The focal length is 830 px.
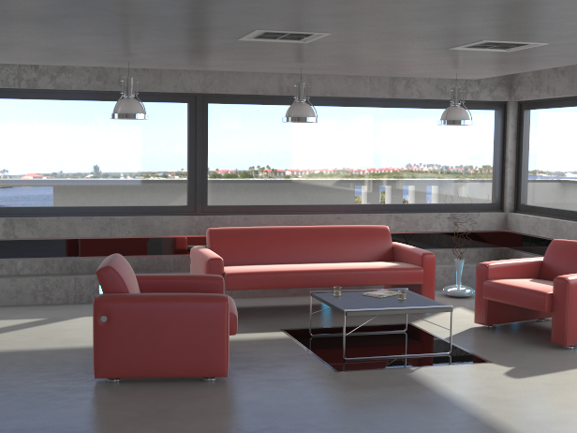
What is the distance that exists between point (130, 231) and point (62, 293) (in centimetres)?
111

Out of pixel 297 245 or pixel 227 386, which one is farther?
pixel 297 245

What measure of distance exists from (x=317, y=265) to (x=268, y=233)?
775mm

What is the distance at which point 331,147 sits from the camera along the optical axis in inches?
422

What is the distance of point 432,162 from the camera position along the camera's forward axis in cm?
1115

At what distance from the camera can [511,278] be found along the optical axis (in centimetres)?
860

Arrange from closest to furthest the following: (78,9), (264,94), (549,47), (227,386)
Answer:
(78,9) < (227,386) < (549,47) < (264,94)

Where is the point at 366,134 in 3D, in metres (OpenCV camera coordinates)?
(1.01, -1.07, 10.85)

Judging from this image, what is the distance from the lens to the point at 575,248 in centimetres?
853

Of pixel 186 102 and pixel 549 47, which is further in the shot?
pixel 186 102

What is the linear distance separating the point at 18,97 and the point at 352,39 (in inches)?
188

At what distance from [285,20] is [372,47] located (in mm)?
1610

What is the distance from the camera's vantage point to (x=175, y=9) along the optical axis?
5.03 meters

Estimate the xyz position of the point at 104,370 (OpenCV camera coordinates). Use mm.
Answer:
(-1402, 1173, 6274)

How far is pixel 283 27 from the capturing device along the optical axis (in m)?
5.76

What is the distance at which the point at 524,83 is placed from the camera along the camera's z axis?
430 inches

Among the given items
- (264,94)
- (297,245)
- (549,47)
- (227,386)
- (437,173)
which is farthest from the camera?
(437,173)

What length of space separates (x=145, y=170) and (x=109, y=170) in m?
0.44

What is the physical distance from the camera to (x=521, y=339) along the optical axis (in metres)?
8.06

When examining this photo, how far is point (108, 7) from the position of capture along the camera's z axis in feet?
16.3

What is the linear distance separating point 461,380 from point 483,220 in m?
5.01

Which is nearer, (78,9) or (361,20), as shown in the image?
(78,9)

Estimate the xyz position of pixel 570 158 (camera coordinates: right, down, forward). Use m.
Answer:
(3.45, -0.71, 10.31)
